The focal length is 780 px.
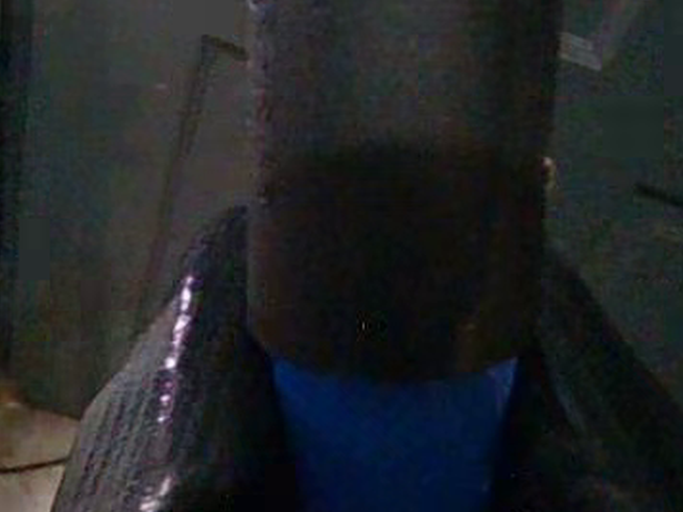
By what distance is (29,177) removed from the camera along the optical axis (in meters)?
0.638

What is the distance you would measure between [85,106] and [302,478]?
1.846 feet

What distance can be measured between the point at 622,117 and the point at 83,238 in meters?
0.454

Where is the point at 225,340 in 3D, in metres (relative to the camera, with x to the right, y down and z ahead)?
(-0.010, 0.007, 0.065)

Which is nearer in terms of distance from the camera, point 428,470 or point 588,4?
point 428,470

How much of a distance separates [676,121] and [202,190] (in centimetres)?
35.4

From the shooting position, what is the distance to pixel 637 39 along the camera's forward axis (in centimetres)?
49.5

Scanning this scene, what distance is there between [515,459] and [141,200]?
1.994 ft

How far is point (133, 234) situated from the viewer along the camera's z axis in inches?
26.48

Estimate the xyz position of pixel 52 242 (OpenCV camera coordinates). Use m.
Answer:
(-0.261, -0.012, 0.691)

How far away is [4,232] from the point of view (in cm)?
69.0

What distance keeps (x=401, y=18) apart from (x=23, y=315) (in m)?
0.794

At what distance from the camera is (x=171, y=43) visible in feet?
1.738

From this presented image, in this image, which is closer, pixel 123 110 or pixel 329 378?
pixel 329 378

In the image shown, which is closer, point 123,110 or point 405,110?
point 405,110

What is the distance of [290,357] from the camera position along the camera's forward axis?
6.3 centimetres

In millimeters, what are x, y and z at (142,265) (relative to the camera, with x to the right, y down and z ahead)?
(-180, 8, 700)

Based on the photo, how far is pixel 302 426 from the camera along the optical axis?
0.064 metres

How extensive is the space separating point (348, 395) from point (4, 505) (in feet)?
2.908

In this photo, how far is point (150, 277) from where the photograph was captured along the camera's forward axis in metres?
0.709

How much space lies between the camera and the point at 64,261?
0.709 m
